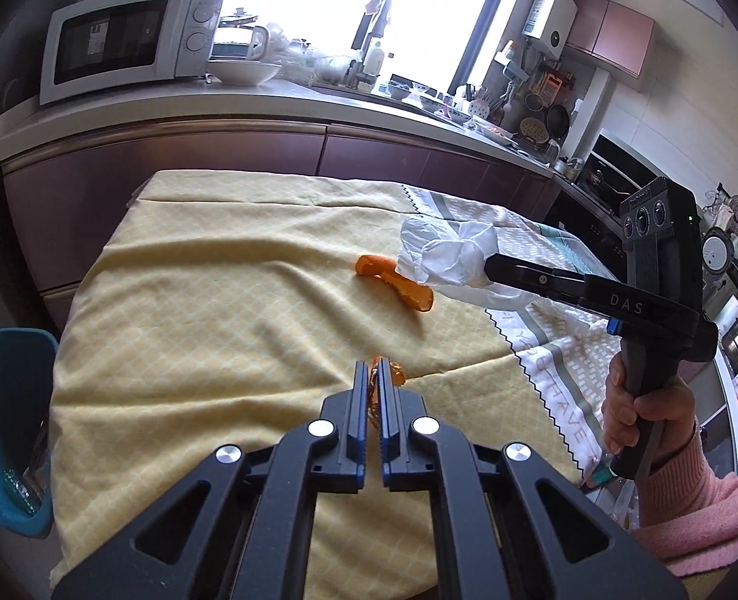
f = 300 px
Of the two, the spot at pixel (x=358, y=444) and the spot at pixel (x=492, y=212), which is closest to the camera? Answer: The spot at pixel (x=358, y=444) is closest.
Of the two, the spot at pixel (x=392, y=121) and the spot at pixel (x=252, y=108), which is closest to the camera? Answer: The spot at pixel (x=252, y=108) is closest.
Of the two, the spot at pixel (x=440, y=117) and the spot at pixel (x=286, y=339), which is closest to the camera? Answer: The spot at pixel (x=286, y=339) is closest.
